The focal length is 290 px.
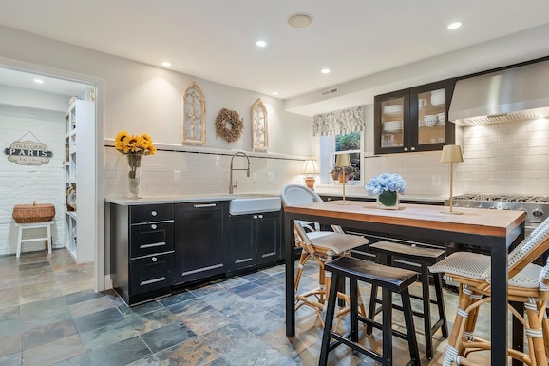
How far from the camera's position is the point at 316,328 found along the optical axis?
219cm

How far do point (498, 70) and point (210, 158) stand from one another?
332 cm

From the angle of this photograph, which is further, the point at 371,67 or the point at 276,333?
the point at 371,67

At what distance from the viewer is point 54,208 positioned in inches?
174

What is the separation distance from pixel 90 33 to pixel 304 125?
3.31m

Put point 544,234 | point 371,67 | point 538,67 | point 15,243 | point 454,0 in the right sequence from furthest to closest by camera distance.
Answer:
point 15,243 → point 371,67 → point 538,67 → point 454,0 → point 544,234

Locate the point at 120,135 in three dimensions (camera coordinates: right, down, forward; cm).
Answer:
(-154, -47, 288)

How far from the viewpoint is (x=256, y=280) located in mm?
3256

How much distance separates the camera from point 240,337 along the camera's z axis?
6.86 feet

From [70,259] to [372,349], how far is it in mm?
4165

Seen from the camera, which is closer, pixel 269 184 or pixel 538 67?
pixel 538 67

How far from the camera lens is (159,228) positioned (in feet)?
9.06

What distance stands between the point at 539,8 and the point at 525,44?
38 cm

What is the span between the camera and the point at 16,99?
4.15 metres

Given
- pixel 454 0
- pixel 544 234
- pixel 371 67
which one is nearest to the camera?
pixel 544 234

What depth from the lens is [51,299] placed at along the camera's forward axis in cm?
274

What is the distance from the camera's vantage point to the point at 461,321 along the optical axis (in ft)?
4.52

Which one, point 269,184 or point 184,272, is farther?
point 269,184

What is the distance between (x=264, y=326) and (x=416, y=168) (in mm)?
2799

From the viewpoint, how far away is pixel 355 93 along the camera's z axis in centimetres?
379

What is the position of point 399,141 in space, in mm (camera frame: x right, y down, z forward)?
(1583, -529, 3631)

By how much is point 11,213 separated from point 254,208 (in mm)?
3717

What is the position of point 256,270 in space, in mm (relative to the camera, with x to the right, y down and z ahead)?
(-219, 1097, 3600)
